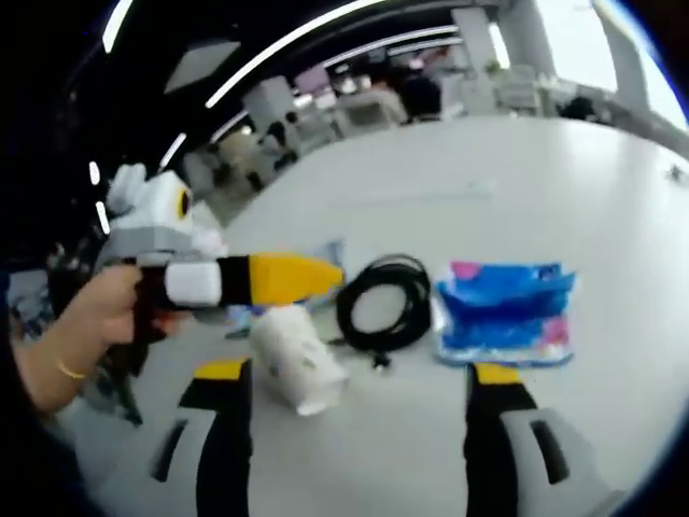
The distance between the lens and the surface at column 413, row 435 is 13 cm.
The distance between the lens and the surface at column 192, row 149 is 357 cm.
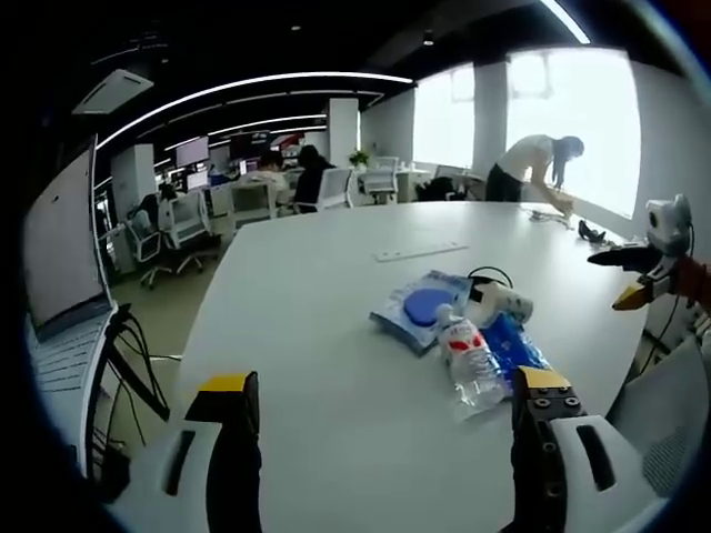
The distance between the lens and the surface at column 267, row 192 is 192 cm.
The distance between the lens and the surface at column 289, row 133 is 506 cm.
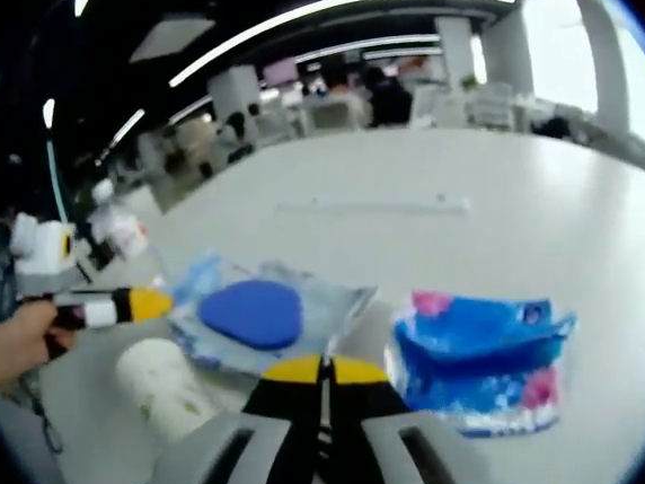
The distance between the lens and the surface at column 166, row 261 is 35 cm.
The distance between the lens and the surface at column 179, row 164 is 396 cm.
